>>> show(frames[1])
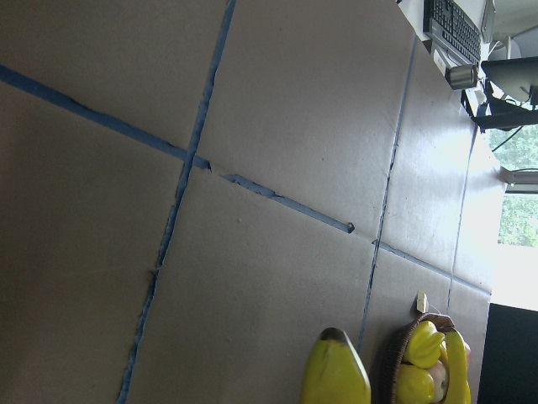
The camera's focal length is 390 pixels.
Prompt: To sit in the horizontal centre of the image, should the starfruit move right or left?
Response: Left.

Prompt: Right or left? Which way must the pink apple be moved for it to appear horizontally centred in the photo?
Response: Left.

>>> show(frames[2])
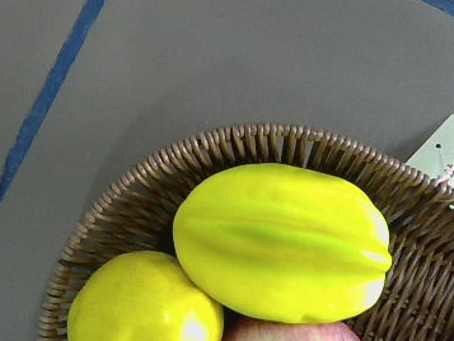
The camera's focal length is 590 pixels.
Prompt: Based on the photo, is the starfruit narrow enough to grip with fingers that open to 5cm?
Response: No.

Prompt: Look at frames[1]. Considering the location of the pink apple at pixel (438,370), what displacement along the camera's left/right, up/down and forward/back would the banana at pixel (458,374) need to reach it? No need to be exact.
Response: Left by 4cm, up by 1cm, back by 1cm.

